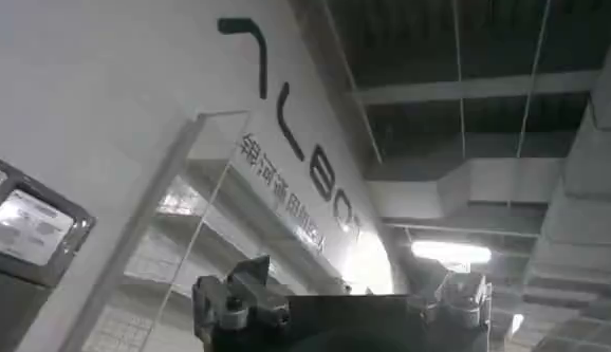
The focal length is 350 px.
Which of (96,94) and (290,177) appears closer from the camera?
(96,94)

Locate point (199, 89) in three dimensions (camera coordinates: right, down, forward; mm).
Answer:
(-592, -483, 1993)

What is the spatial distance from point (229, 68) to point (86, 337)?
1.591m

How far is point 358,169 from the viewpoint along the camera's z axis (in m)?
4.204

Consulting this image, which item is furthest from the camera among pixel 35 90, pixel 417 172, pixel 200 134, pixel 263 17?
pixel 417 172

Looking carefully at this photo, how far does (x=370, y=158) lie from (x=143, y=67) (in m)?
3.228

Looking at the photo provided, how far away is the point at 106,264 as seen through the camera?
60.34 inches

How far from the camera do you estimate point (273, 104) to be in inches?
103.98

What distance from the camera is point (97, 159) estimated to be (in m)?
1.502

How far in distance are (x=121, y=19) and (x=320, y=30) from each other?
2.020 m

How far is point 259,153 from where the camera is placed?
2.495 metres

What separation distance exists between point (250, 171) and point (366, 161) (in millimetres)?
2326

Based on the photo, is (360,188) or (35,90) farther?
(360,188)

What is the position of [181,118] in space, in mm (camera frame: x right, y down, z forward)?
(-655, -301, 1887)

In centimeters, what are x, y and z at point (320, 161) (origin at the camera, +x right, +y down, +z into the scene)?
(14.9, -13.8, 332.0)

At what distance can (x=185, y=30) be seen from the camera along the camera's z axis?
1911mm

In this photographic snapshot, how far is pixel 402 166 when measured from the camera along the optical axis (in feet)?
13.673

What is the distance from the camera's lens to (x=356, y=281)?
4.141 metres

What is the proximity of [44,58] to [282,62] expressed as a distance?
1672mm

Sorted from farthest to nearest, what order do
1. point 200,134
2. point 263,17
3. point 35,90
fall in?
1. point 263,17
2. point 200,134
3. point 35,90

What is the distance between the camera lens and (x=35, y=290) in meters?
0.540

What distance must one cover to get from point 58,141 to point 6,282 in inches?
41.16

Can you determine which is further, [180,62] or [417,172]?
[417,172]
